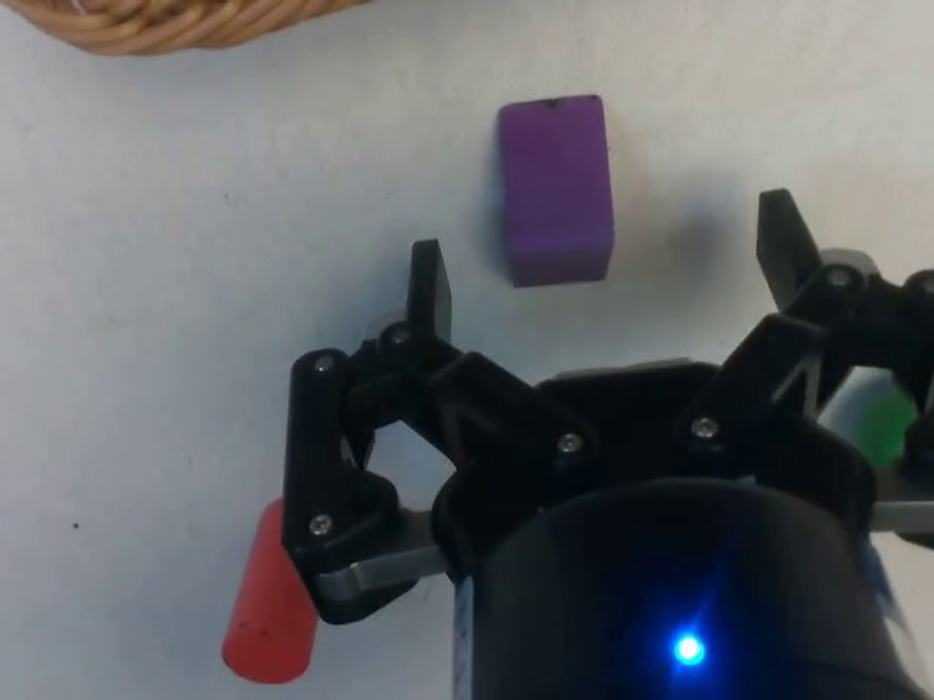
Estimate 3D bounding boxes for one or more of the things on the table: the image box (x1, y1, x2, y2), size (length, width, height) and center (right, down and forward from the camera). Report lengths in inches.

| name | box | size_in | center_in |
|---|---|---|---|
| purple rectangular block | [499, 96, 614, 287] | [2.0, 1.1, 1.3] | [1.0, -1.6, 9.7] |

